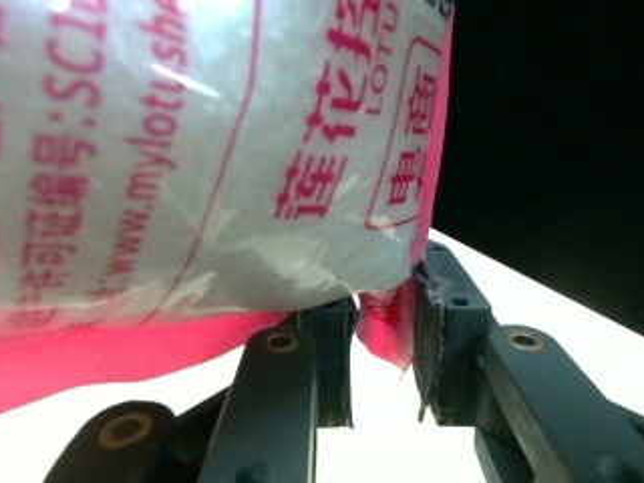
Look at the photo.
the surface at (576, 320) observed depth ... 29.5 cm
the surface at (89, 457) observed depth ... 5.3 cm
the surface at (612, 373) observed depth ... 24.9 cm
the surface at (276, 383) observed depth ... 6.4 cm
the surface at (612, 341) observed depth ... 28.1 cm
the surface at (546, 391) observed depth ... 5.9 cm
